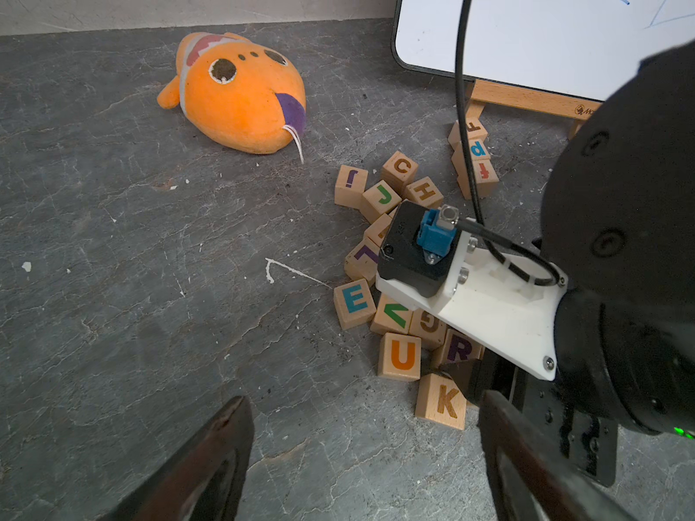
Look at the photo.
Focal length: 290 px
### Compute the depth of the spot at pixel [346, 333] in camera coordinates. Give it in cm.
26.3 centimeters.

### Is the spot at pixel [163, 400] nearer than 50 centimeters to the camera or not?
Yep.

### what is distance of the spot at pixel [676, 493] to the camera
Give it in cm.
22.8 centimeters.

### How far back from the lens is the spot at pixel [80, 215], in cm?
29.2 centimeters.

